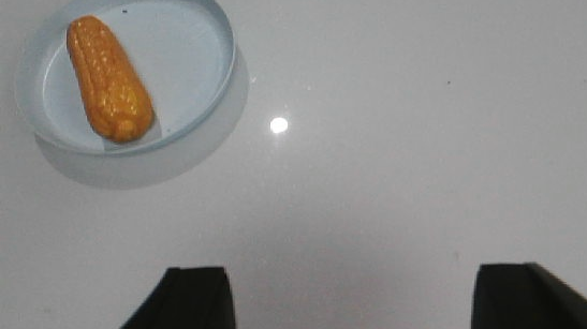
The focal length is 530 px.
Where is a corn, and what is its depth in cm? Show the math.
Position in the image: (118, 105)
Endpoints: (81, 91), (131, 66)
Span in pixels = sqrt((131 - 81)^2 + (91 - 66)^2) = 56 px
Actual span ≈ 4.1 cm
Depth = focal length * actual span / span in pixels = 530 * 4.1 / 56 = 38.8 cm
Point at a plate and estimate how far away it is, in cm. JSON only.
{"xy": [173, 30], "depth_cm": 47.6}
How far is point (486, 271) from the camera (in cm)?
10.6
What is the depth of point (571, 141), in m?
0.406
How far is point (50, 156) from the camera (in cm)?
42.5
